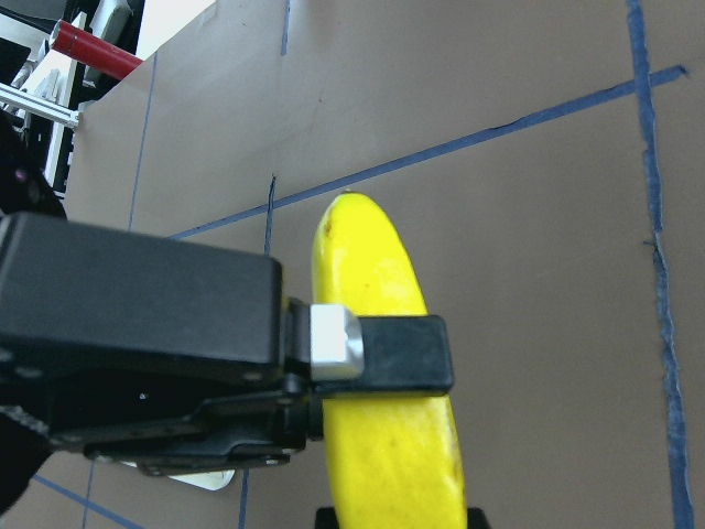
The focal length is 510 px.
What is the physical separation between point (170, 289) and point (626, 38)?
369 millimetres

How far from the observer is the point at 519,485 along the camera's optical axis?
1.111 ft

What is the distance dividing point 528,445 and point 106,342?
31.1 cm

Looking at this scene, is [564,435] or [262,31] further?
[262,31]

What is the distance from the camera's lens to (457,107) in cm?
44.1

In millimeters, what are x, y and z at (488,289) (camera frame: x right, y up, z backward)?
(102, -20, -384)

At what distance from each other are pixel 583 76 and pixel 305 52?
360 millimetres

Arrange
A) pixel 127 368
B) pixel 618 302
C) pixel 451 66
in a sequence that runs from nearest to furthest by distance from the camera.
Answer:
pixel 127 368
pixel 618 302
pixel 451 66

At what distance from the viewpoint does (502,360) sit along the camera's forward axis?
36.5cm

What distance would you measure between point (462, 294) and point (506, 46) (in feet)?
0.680

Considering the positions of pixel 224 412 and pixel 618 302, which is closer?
pixel 224 412

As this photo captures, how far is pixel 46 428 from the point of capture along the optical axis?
135mm

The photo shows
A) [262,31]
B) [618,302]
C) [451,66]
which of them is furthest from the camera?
[262,31]

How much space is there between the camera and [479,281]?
0.391 m

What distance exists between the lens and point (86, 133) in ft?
3.844

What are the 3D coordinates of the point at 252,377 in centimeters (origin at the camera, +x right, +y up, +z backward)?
(-2.2, -2.5, -11.3)

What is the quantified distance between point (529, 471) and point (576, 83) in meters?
0.274

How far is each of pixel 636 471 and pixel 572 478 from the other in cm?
3.8

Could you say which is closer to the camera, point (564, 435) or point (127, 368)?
point (127, 368)

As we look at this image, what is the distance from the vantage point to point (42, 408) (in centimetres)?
13.1

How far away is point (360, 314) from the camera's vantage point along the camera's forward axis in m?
0.133

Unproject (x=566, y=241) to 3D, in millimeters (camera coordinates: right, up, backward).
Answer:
(146, 14, -350)

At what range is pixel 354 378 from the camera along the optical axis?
4.74 inches
